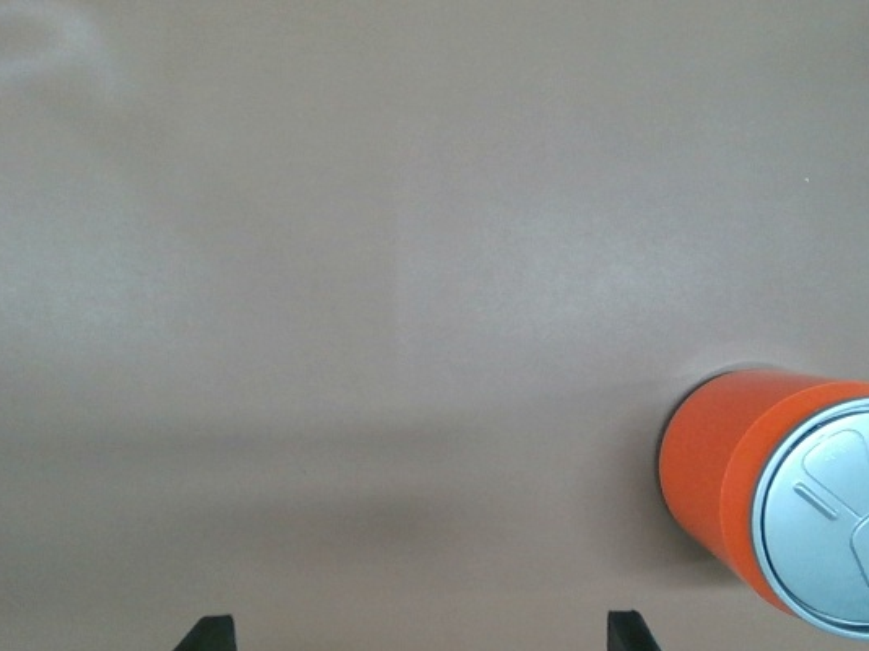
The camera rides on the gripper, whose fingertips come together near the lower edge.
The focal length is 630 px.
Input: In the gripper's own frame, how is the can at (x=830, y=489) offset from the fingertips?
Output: 257 millimeters to the right, 33 millimeters down, 248 millimeters forward
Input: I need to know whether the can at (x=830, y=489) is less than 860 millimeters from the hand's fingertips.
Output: yes
